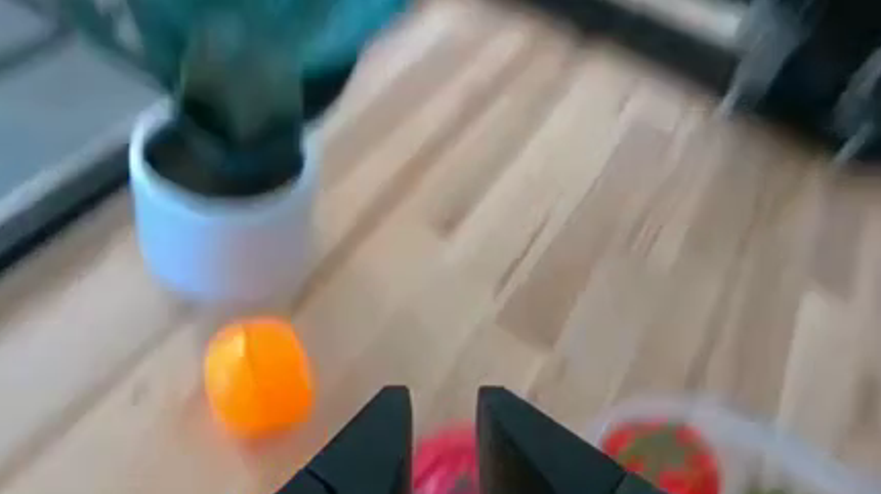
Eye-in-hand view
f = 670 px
What's the grasp width for the orange toy fruit (cm)? Round it. Answer in JSON.
=> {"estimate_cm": 5}
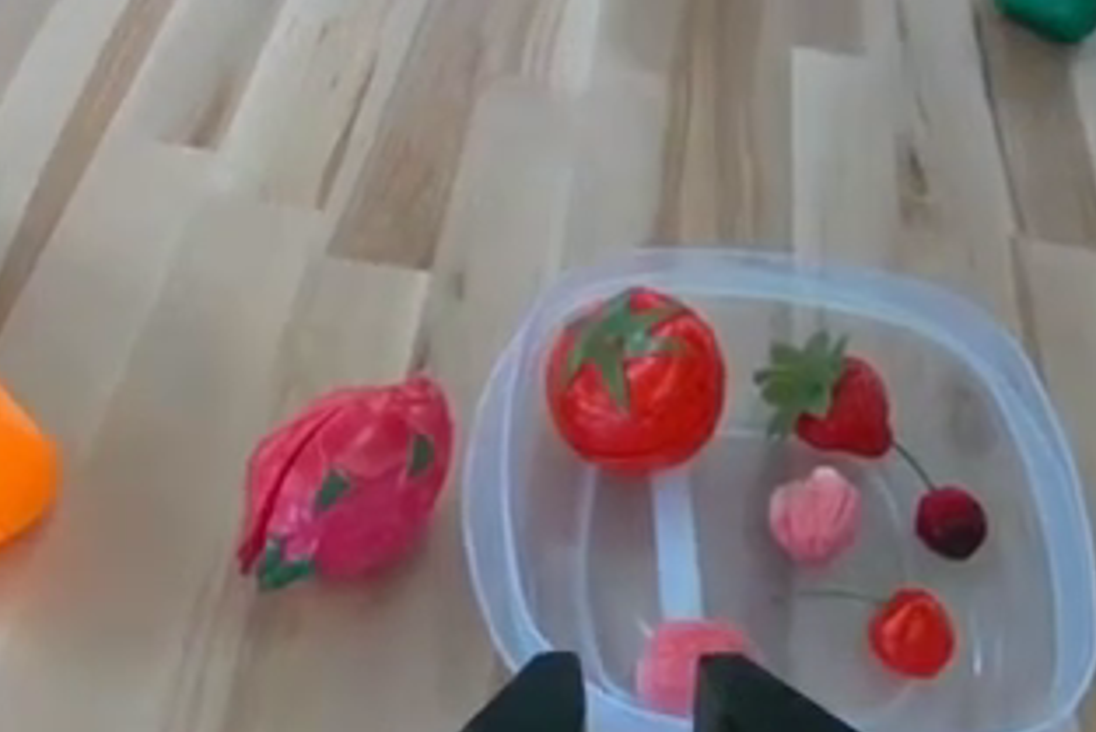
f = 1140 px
What's the grasp width for the tomato at (635, 366) (cm)? Round it. Answer in JSON.
=> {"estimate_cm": 5}
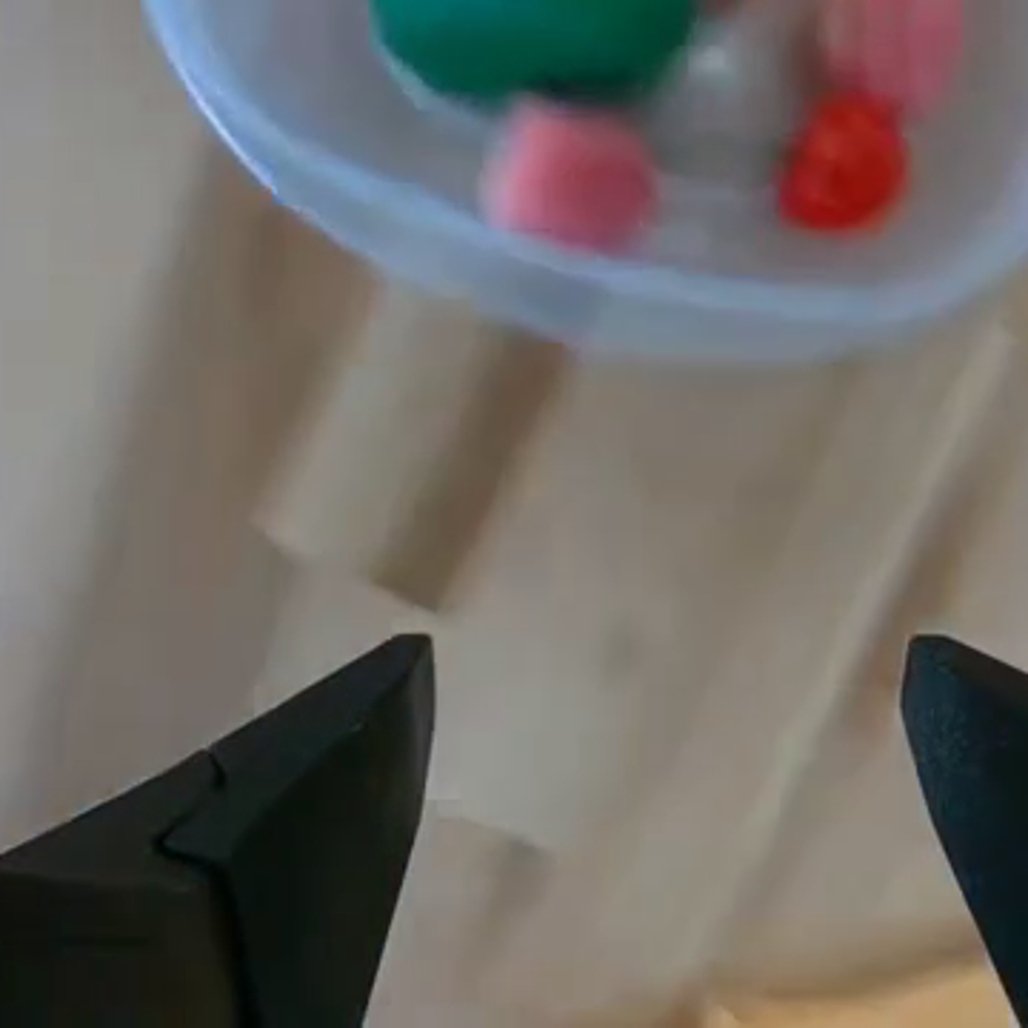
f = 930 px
What's the grasp width for the red tomato (cm)? Round it. Answer in JSON.
=> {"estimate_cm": 2}
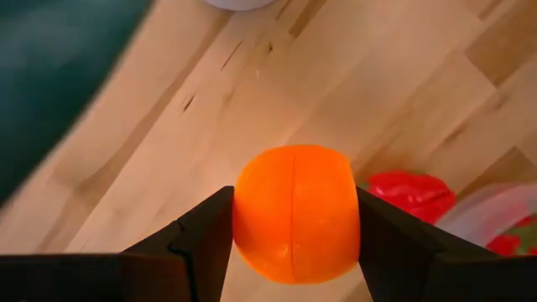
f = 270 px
What's the grasp width for the round orange toy fruit (cm)? Round it. Answer in JSON.
=> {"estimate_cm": 4}
